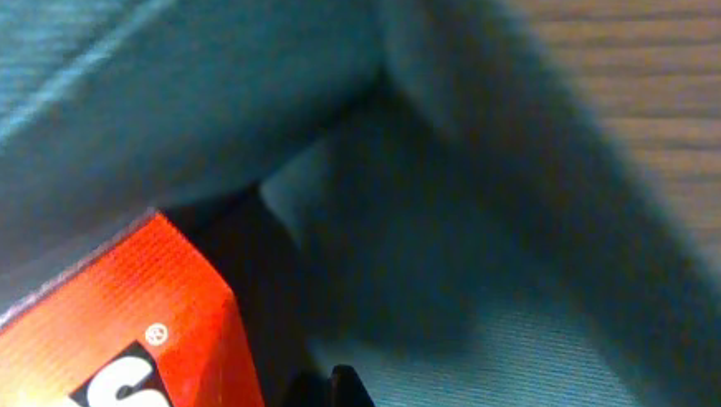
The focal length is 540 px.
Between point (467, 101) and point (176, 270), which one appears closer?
point (176, 270)

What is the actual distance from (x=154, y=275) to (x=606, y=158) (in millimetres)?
92

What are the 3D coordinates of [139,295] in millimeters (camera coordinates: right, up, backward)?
(-39, -16, -92)

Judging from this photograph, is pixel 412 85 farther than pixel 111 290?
Yes

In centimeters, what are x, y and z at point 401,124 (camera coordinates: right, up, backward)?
(0.8, 1.7, -11.7)

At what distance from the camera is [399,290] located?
4.62 inches

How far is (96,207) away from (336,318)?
5.7cm

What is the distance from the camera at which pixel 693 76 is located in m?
0.113

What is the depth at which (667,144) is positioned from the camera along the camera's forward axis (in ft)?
0.372

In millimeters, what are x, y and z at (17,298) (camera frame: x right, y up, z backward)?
(-57, -16, -85)

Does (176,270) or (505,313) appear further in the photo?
(505,313)

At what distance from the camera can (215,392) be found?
0.316ft

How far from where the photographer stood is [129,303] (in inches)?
3.59

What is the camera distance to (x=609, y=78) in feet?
0.373

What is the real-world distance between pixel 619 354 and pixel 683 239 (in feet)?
0.089

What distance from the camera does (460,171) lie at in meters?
0.116

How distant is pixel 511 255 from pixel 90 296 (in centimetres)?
8.3

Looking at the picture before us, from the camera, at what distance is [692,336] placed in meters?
0.114

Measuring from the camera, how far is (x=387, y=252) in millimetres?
118

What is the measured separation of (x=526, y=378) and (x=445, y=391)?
17 millimetres

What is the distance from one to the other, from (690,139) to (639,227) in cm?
2.0
